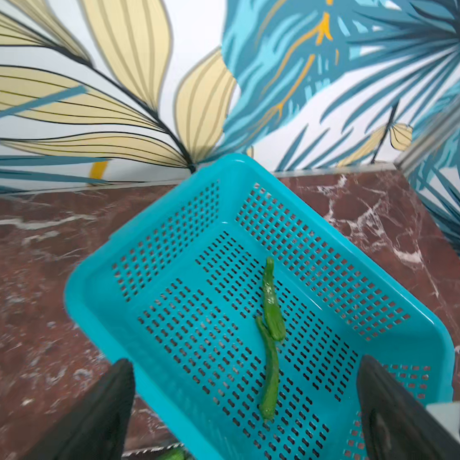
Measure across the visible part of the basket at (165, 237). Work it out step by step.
Real size: about 27.0 cm
Opposite edges: (163, 421), (359, 249)
Size in the image = sqrt((359 - 163)^2 + (421 - 249)^2) = 261 px
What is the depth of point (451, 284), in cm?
52.7
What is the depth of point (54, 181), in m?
0.400
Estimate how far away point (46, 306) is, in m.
0.319
